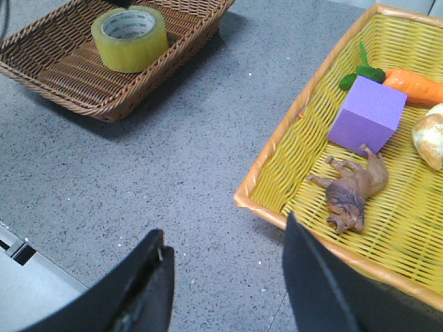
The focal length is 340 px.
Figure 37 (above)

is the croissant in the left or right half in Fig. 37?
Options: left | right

right

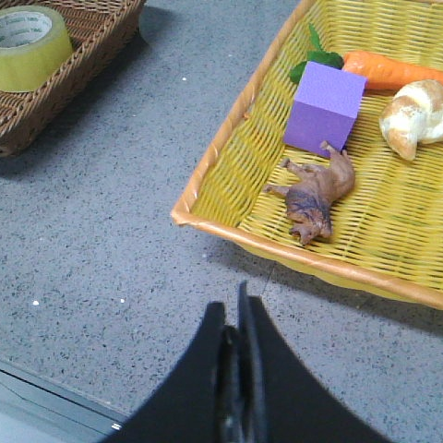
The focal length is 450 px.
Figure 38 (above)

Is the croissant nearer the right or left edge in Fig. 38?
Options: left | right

right

